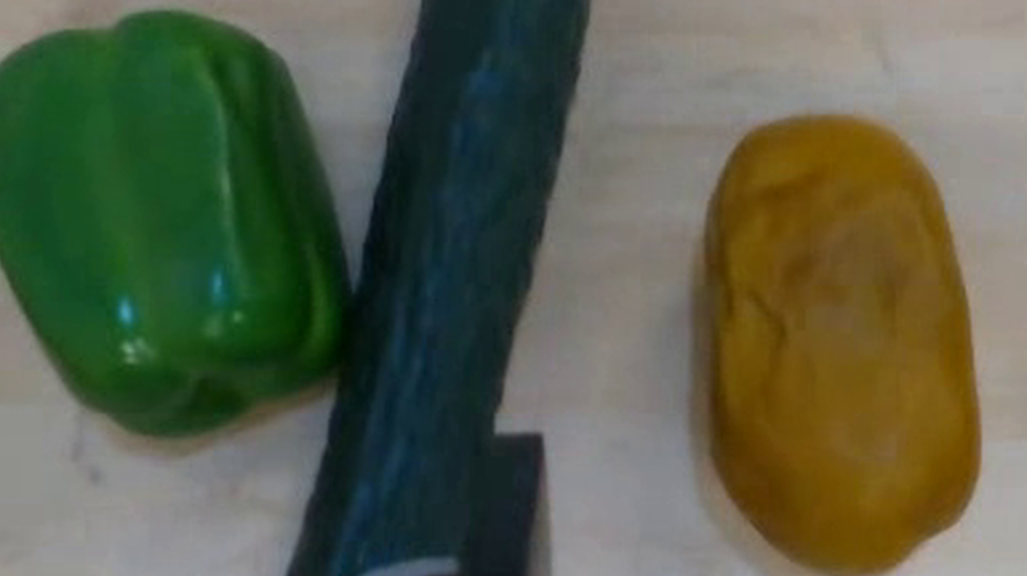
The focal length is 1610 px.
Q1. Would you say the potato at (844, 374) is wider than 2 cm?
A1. yes

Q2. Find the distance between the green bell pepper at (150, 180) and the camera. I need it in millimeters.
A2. The green bell pepper at (150, 180) sits about 335 mm away.

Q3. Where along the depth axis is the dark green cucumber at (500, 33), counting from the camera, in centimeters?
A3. About 35.9 cm from the camera.

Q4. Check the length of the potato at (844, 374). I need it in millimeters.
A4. I'd say 92 mm.

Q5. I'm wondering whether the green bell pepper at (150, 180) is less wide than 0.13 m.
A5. yes

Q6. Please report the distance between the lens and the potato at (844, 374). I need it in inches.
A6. It's roughly 12.1 in from the lens.

